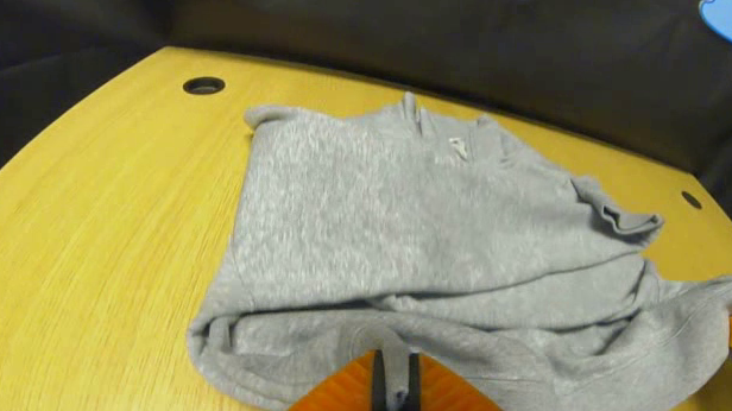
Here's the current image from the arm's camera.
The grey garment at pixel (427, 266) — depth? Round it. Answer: Around 0.23 m.
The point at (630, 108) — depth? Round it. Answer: Around 0.49 m.
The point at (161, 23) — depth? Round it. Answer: Around 0.43 m.
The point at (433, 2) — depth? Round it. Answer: Around 0.42 m.
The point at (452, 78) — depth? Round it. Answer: Around 0.50 m.
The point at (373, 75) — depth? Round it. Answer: Around 0.51 m.
